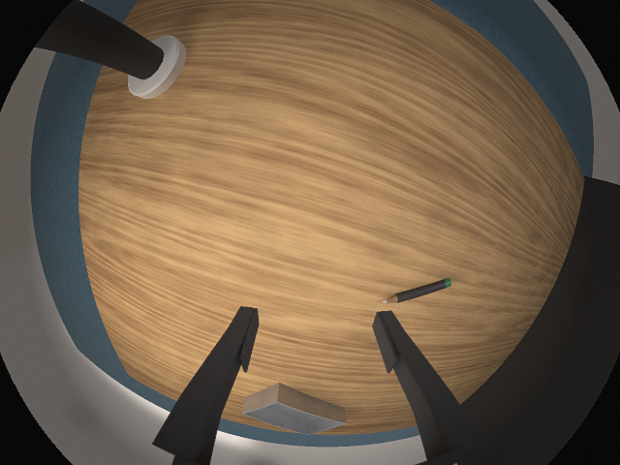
[INFO] more remote of the spot at pixel (x=293, y=272) and the tray at pixel (x=292, y=416): the tray at pixel (x=292, y=416)
[INFO] more remote of the spot at pixel (x=332, y=165) and the marker at pixel (x=419, y=291): the marker at pixel (x=419, y=291)
[INFO] more remote of the spot at pixel (x=378, y=358) and the spot at pixel (x=320, y=228): the spot at pixel (x=378, y=358)
[INFO] point-to-point distance the marker at pixel (x=419, y=291)–the tray at pixel (x=292, y=416): 43.3 centimeters
[INFO] camera depth of the spot at pixel (x=357, y=149): 20.0 centimeters
[INFO] the spot at pixel (x=378, y=358) to the spot at pixel (x=320, y=228) dist: 25.6 centimeters
[INFO] the spot at pixel (x=330, y=54) camera range: 16.6 centimeters
